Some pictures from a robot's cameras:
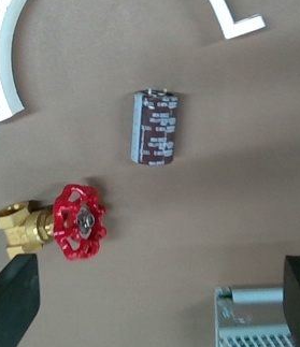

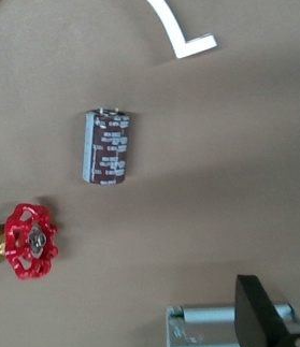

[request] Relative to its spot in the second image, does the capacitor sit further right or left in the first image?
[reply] Right
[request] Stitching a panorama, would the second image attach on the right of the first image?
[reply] Yes
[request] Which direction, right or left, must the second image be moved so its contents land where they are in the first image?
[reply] Right
